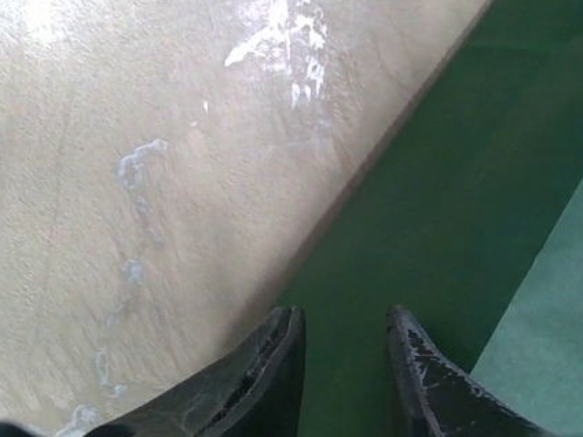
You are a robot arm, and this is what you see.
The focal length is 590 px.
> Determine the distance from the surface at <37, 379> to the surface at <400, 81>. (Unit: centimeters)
15.5
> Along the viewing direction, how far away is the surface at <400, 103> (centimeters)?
21.7
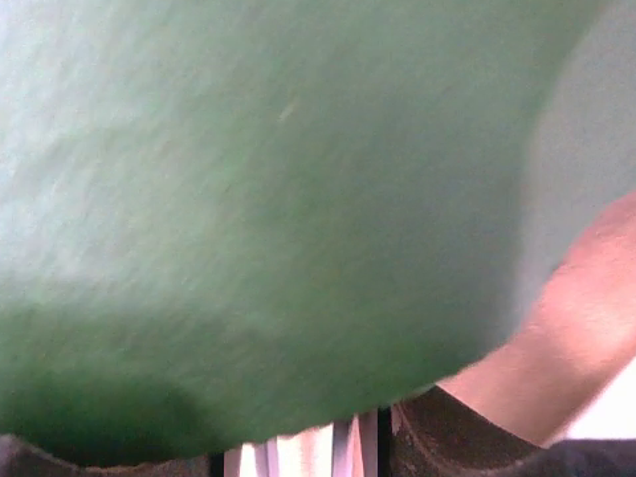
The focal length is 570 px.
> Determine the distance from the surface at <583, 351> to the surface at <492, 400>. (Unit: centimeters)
2.6
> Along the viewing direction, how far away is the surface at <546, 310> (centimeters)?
14.4
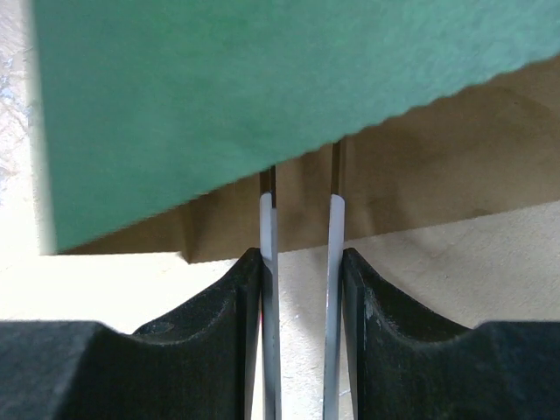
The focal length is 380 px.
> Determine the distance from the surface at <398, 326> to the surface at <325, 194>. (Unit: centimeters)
11.3
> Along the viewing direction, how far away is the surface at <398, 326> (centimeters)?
7.2
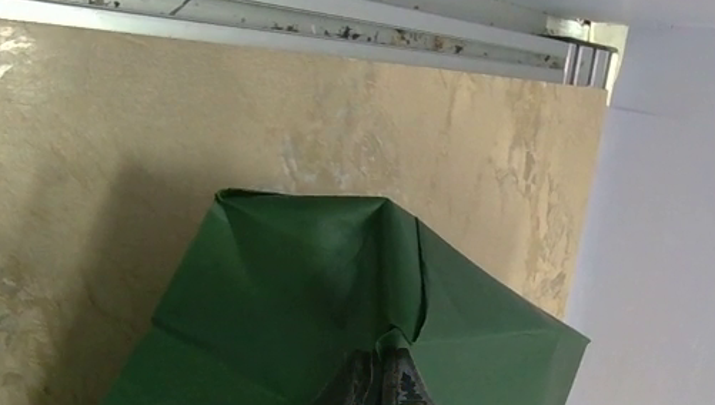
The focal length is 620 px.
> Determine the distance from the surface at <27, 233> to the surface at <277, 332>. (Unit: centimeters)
7.9
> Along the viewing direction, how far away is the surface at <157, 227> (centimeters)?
21.6
